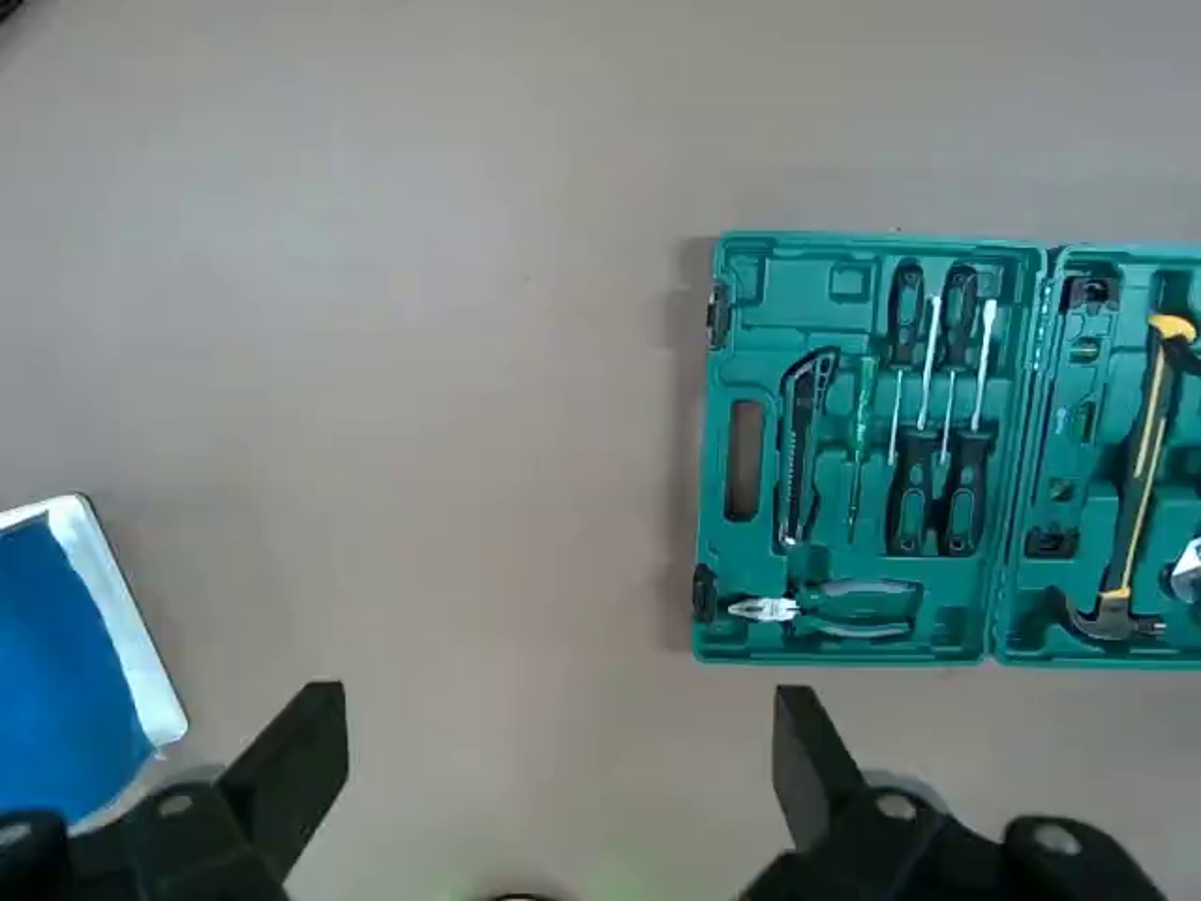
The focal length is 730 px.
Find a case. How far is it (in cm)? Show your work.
Position in the image: (1033, 543)
Edges: (946, 663), (950, 239)
Apparent size = √((950 - 946)² + (663 - 239)²) = 424 px
Real size ≈ 35.6 cm
Distance from the camera = focal length · real size / apparent size = 730 · 35.6 / 424 = 61.3 cm
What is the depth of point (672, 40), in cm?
54.5
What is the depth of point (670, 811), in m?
0.688
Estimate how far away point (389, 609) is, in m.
0.640
